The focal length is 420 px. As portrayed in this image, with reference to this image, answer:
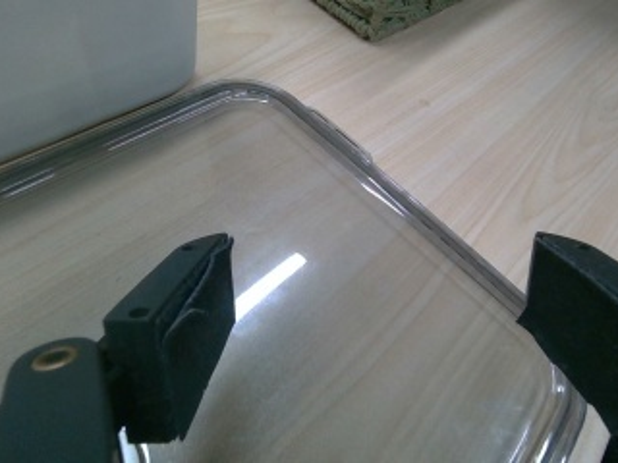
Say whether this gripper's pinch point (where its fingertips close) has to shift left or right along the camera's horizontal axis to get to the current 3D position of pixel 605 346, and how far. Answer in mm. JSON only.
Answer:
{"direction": "right", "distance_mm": 34}

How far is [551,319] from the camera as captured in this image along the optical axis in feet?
0.283

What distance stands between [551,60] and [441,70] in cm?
9.7

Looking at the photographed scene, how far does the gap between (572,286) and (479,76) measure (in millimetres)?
208

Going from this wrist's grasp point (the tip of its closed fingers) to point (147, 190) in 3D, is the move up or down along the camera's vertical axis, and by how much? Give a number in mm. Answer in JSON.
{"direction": "up", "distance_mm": 23}

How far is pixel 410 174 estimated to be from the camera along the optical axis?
195 mm

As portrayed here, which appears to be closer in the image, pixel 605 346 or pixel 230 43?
pixel 605 346

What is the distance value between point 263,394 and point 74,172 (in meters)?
0.108

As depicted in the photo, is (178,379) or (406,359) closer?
(178,379)

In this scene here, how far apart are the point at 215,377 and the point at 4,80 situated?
4.39 inches

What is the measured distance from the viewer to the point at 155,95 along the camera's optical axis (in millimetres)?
184

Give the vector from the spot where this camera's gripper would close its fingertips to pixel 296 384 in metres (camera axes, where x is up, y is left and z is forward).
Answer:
(-0.042, 0.022, 0.023)

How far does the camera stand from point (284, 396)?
13.3 cm

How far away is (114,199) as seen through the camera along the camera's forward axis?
0.159m

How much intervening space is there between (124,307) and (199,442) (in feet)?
0.238

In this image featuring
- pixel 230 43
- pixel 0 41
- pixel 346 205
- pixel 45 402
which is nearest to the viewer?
pixel 45 402

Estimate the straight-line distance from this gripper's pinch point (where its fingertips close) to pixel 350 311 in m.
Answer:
0.045

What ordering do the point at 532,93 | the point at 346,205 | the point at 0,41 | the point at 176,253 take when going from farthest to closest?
the point at 532,93, the point at 346,205, the point at 0,41, the point at 176,253

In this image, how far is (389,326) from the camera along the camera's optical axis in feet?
0.495

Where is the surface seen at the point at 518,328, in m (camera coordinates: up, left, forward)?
(-0.038, -0.082, 0.158)

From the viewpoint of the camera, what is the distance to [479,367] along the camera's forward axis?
148 millimetres

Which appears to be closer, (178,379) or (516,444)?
(178,379)

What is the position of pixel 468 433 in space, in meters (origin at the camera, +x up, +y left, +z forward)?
(-0.067, -0.053, 0.135)

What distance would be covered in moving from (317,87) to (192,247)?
150 millimetres

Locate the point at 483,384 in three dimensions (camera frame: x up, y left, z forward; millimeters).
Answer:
(-55, -62, 144)

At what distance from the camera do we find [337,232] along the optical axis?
16.9cm

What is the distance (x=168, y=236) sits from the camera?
15.5cm
